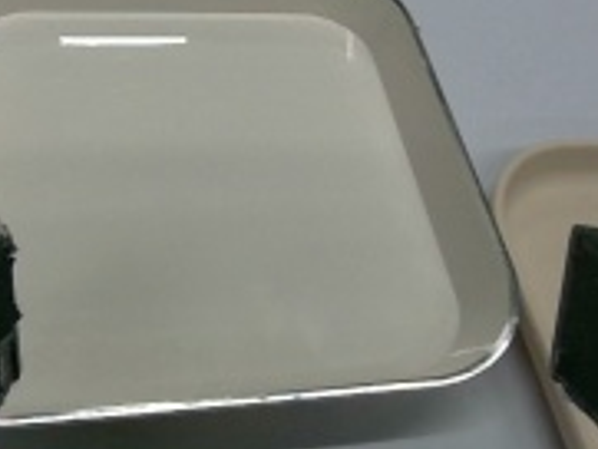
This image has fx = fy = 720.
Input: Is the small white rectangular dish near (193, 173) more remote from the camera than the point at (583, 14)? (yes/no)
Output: no
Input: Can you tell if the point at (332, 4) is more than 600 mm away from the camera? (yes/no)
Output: no
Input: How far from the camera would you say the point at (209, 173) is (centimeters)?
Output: 21.1
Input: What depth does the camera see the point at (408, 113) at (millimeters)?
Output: 236
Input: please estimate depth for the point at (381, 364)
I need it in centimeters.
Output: 18.8
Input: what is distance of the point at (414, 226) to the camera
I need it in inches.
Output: 8.5
